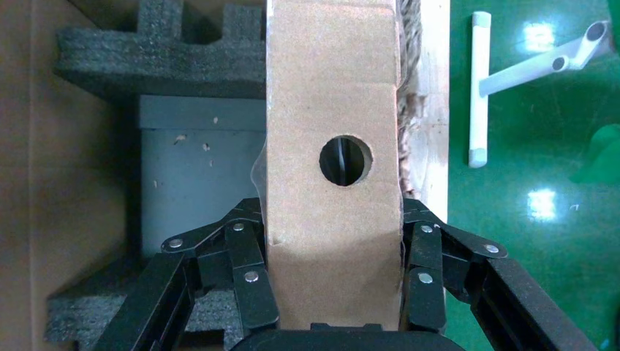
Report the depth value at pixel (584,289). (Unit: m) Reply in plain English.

Around 0.500 meters.

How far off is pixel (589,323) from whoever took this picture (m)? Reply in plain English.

Pixel (589,323) sits about 0.509 meters away.

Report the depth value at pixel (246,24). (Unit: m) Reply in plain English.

Approximately 0.324 meters.

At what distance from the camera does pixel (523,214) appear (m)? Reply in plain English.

Looks like 0.471 meters.

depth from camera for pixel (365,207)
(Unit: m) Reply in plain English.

The camera is 0.119 meters from pixel (365,207).

